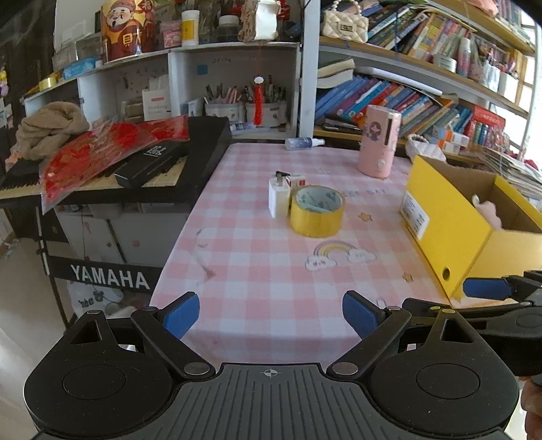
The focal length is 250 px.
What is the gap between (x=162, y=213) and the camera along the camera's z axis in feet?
3.065

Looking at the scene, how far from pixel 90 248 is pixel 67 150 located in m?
0.639

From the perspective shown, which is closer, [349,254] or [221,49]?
[349,254]

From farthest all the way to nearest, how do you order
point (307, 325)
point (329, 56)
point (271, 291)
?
point (329, 56) → point (271, 291) → point (307, 325)

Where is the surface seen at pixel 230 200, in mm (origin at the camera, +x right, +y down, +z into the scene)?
(-73, -57, 436)

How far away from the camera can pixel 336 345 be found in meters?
0.242

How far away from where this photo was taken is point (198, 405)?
0.151 ft

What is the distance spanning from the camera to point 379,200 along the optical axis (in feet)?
1.521

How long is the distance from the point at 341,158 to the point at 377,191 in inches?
7.10

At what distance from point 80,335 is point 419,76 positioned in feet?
3.355

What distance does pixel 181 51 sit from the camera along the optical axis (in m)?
0.613

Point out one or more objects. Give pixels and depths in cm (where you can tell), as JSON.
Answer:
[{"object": "open yellow cardboard box", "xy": [450, 233], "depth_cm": 27.7}, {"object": "Yamaha keyboard", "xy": [204, 148], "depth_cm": 55.1}, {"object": "white plug charger", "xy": [278, 197], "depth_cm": 37.6}, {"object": "pink cylindrical appliance", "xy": [379, 145], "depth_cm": 49.9}, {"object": "pink checked cloth", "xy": [257, 270], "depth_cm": 30.9}, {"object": "yellow tape roll", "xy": [317, 210]}]

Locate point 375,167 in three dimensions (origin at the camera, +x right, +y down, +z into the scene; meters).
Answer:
(0.235, -0.151, 0.532)

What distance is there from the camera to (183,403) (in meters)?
0.046

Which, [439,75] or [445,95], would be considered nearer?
[439,75]

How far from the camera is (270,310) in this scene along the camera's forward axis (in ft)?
0.864

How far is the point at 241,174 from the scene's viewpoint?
1.720 feet

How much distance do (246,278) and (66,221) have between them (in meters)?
1.205
